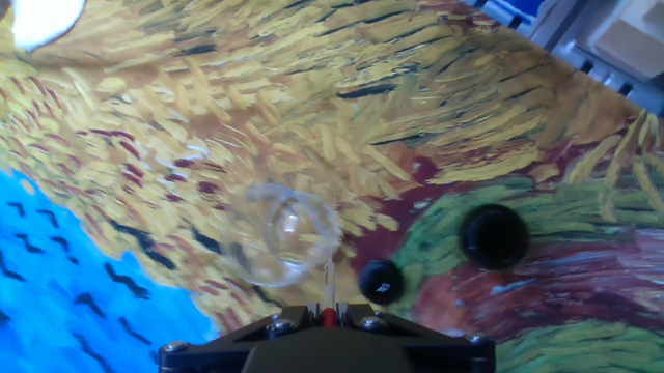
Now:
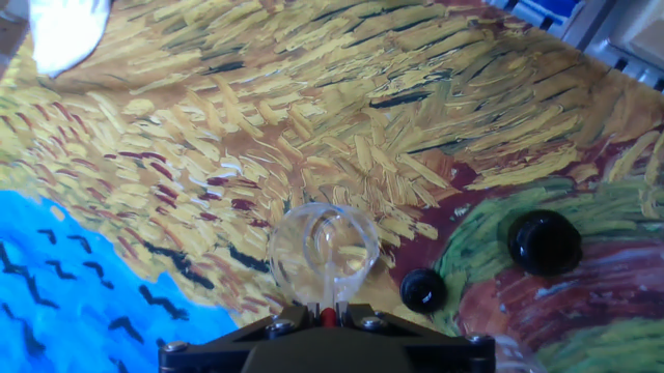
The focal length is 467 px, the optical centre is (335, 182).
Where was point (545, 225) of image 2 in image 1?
[489, 219]
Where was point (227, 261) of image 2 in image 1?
[190, 243]
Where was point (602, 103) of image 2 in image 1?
[566, 103]
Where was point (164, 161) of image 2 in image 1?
[132, 140]
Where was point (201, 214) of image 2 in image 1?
[167, 195]
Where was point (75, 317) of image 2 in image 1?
[39, 290]
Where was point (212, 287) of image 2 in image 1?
[173, 268]
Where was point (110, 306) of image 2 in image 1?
[75, 281]
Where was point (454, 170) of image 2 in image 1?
[417, 164]
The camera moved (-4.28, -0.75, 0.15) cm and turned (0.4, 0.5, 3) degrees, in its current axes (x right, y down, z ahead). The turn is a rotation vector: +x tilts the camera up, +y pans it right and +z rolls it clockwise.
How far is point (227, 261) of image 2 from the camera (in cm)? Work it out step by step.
In image 1: (190, 243)
Lens distortion: small
Corrected for the turn = (190, 243) rotated by (-0.4, -0.5, -3) degrees = (189, 254)
Parallax in x = 189 - 227 = -38 px
Pixels from centre = 189 - 335 = -146 px
Depth = (focal length * move right - pixels from centre * move ahead) / parallax = (467 * (-4.28) - (-146) * 0.15) / (-38) = (-1998.76 - (-21.9)) / (-38) = -1976.86 / (-38) = 52.0 cm
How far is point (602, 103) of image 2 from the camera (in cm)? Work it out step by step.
In image 1: (566, 103)
Lens distortion: small
Corrected for the turn = (566, 103) rotated by (-0.4, -0.5, -3) degrees = (556, 95)
Parallax in x = 556 - 602 = -46 px
Pixels from centre = 556 - 335 = 221 px
Depth = (focal length * move right - pixels from centre * move ahead) / parallax = (467 * (-4.28) - 221 * 0.15) / (-46) = (-1998.76 - 33.15) / (-46) = -2031.91 / (-46) = 44.2 cm
